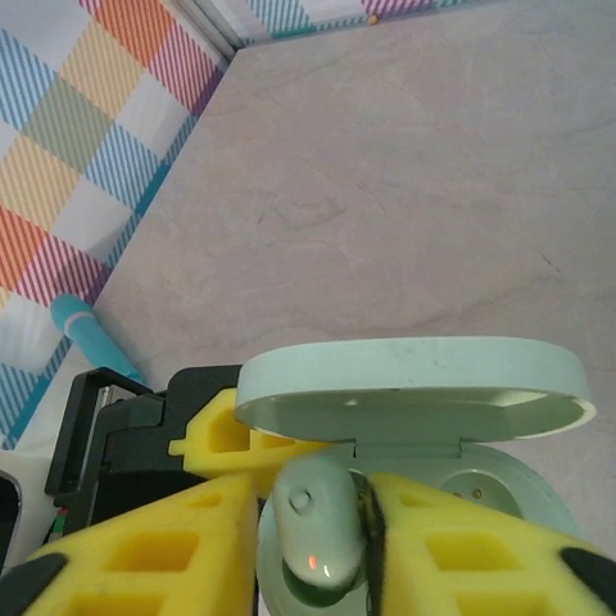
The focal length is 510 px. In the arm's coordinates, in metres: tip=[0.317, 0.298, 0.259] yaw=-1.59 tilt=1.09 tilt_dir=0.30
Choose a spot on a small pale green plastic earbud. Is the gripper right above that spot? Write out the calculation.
Small pale green plastic earbud: pixel (313, 520)
Where the gripper would land: (311, 499)
Error right in the picture ≈ 0.003 m
Error up in the picture ≈ -0.004 m
Picture right, in the arm's axes = (cos(yaw), sin(yaw)) = (cos(-1.59), sin(-1.59)) = (-0.019, -1.000)
Picture up, in the arm's axes = (-sin(yaw), cos(yaw)) = (1.000, -0.019)
Move = error right * picture right + error up * picture up = 0.003 * (-0.019, -1.000) + (-0.004) * (1.000, -0.019) = (-0.004, -0.003) m
Goal = tip + move = (0.317, 0.298) + (-0.004, -0.003) = (0.313, 0.295) m
Length of the move = sqrt((-0.004)^2 + (-0.003)^2) = 0.005 m
Lined up (within 0.02 m)? 0.005 < 0.02, so yes
